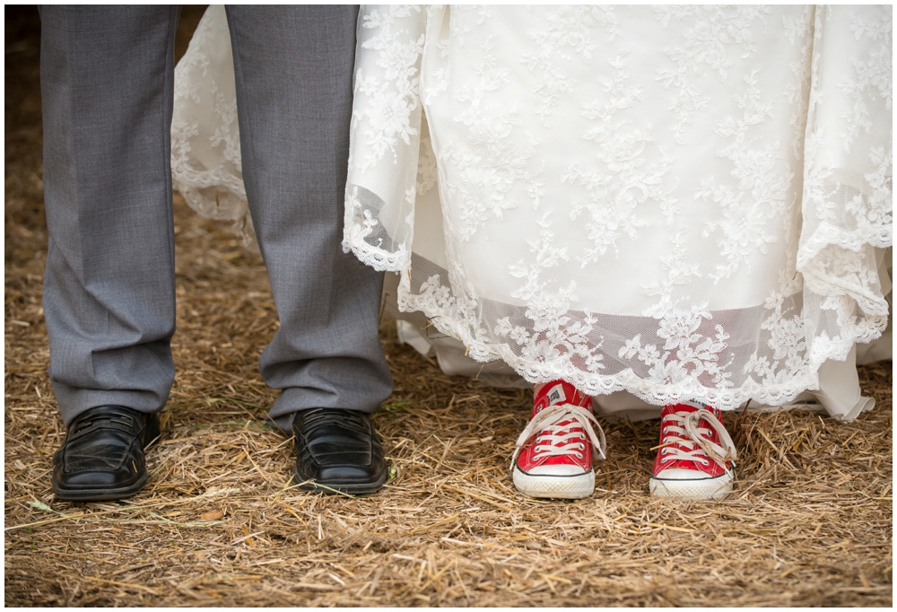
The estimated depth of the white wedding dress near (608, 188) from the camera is 1.30 m.
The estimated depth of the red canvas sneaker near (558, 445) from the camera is 1.40 m.
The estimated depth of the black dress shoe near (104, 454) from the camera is 1.39 m.
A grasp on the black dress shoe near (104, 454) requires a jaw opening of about 0.11 m.
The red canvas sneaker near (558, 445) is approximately 0.10 m in width.
